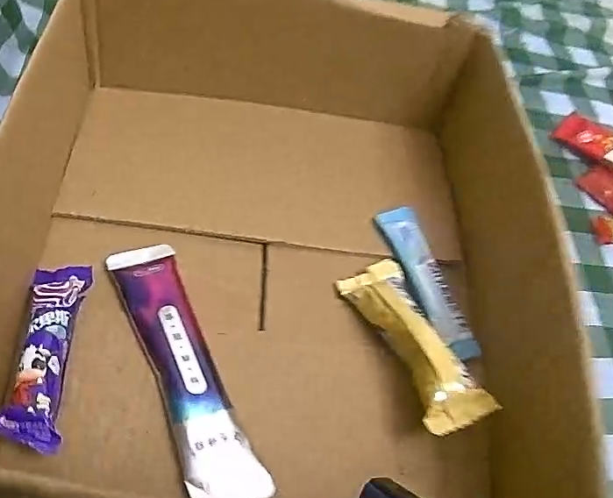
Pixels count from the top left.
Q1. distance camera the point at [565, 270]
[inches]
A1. 11.8 in

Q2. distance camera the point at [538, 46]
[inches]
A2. 25.9 in

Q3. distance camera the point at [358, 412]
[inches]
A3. 13.5 in

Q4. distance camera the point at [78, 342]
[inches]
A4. 13.2 in

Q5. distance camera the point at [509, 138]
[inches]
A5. 14.9 in

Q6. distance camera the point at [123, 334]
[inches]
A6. 13.5 in

